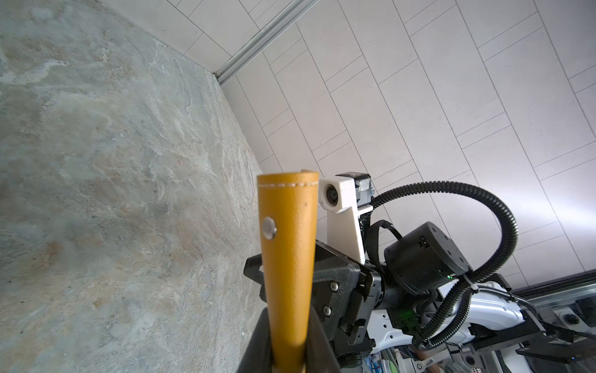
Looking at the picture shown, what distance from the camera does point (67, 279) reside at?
0.637 ft

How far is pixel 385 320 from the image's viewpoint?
15.66 inches

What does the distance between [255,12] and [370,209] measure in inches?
26.64

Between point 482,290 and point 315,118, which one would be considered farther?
point 315,118

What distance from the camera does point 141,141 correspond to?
0.336 meters

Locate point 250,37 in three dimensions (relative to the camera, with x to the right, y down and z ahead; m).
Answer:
(-0.118, -0.494, 0.682)

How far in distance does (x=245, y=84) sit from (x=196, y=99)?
0.268 m

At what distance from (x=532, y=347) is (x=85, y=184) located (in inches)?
26.16

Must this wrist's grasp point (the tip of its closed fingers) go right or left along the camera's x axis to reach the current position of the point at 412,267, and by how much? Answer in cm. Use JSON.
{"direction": "right", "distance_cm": 13.1}

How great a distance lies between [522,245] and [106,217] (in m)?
0.979

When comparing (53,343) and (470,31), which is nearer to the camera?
(53,343)

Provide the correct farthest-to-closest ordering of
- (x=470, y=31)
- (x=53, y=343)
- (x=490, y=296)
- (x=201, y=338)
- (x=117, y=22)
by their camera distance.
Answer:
(x=470, y=31), (x=117, y=22), (x=490, y=296), (x=201, y=338), (x=53, y=343)

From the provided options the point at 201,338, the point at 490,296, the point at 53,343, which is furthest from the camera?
the point at 490,296

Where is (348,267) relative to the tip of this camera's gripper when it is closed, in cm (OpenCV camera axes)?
(5.4, 0.4, 8.6)

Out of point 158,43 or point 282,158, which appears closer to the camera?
point 158,43

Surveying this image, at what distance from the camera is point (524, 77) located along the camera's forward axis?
54.5 centimetres

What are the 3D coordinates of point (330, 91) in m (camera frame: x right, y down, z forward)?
(0.141, -0.327, 0.679)

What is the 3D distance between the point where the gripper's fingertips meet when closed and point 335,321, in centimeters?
11.2

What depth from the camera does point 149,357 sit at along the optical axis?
0.223m

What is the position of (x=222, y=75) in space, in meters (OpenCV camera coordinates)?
(-0.232, -0.414, 0.746)

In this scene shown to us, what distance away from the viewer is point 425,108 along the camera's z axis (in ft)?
2.021

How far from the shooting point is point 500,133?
1.899 ft

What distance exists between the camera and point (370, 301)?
0.186 m

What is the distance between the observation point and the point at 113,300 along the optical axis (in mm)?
217

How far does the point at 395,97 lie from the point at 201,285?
69.2 cm

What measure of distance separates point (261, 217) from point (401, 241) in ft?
0.711

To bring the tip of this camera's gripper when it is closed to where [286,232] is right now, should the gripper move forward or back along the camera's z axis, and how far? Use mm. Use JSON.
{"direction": "back", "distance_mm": 30}
